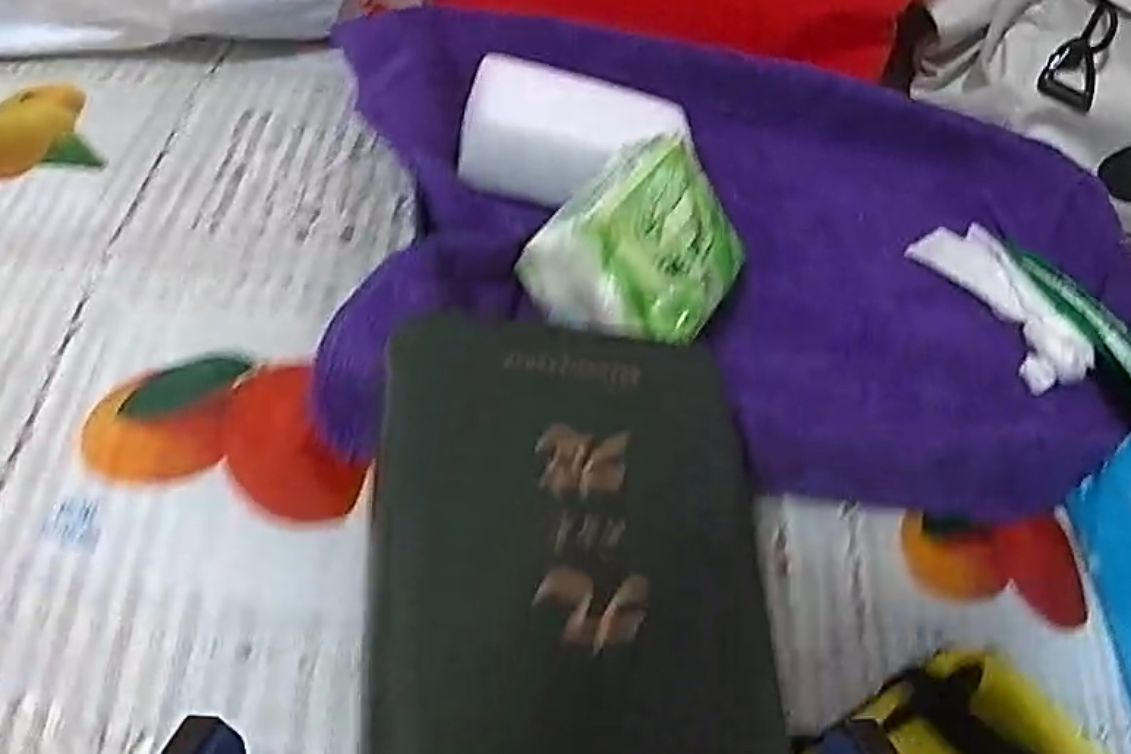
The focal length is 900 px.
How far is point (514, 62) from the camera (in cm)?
30.6
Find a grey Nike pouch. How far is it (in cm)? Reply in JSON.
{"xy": [1071, 35], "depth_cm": 36.4}
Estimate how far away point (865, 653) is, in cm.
24.4
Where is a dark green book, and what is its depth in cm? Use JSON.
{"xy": [575, 703], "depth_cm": 15.2}
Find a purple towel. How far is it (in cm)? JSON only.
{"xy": [827, 366], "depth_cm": 29.5}
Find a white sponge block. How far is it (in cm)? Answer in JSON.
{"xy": [542, 128], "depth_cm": 28.8}
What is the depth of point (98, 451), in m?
0.228
